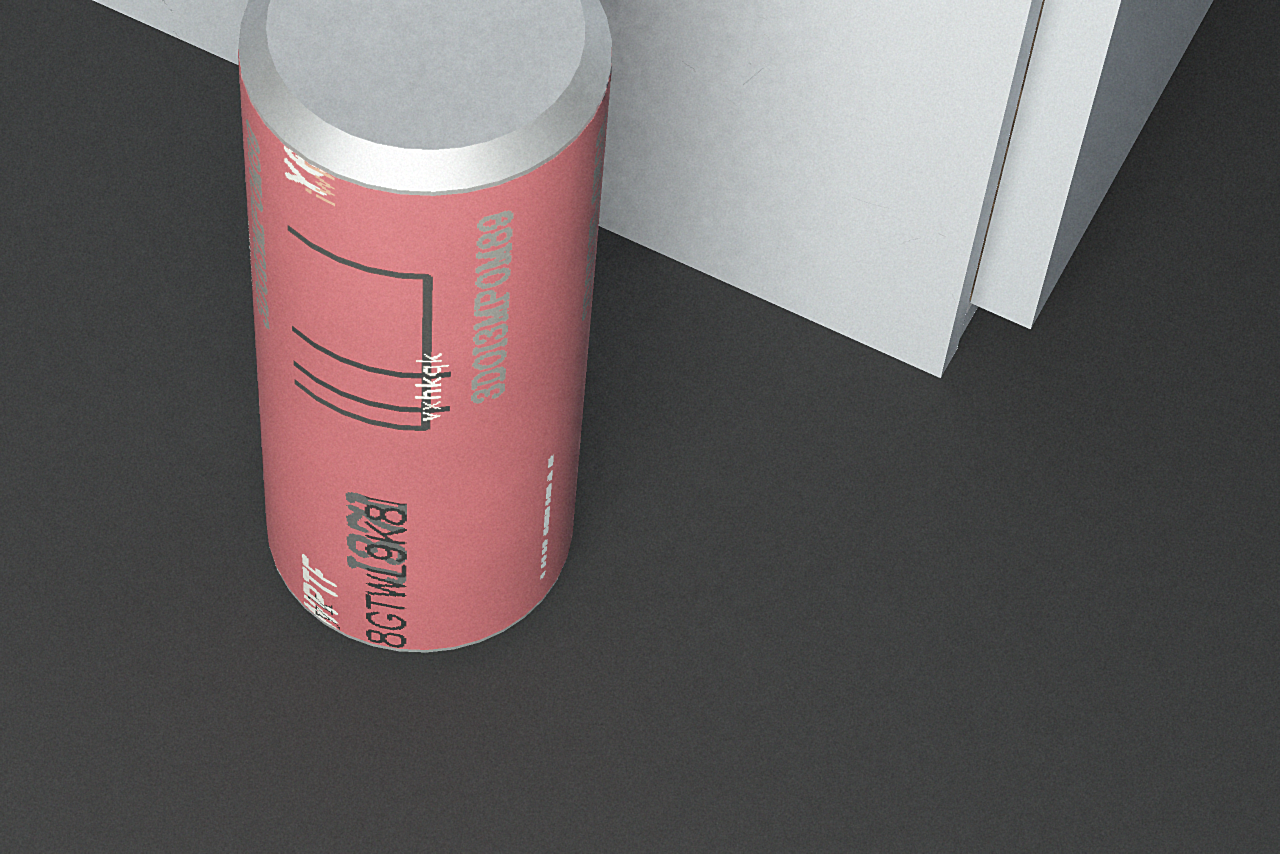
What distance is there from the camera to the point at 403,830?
1.767 ft

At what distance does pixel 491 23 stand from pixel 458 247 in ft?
0.105

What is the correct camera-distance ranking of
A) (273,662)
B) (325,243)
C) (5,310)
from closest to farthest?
(325,243) → (273,662) → (5,310)

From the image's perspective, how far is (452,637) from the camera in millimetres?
550

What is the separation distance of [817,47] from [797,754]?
0.390 ft

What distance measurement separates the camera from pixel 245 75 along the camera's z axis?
0.458 meters

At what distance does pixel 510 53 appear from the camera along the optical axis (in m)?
0.459

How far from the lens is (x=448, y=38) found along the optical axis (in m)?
0.460

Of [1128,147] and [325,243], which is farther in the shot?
[1128,147]

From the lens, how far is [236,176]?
61.3 centimetres

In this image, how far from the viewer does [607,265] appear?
1.990ft

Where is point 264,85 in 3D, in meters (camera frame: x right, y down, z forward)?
(-0.052, -0.048, 0.455)

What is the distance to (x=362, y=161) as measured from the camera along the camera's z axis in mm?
449

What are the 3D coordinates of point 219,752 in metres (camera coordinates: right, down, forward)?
(-0.070, 0.054, 0.545)

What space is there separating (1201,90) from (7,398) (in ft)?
0.781

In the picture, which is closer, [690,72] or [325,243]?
[325,243]

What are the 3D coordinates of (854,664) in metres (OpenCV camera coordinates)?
(0.037, 0.041, 0.562)

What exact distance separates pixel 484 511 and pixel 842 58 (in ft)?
0.320

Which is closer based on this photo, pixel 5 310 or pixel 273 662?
pixel 273 662

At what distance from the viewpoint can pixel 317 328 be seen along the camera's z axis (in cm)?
48.3

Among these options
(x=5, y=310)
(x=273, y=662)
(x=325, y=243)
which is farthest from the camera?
(x=5, y=310)

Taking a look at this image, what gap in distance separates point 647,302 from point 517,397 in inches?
4.23

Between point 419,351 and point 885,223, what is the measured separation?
0.120m
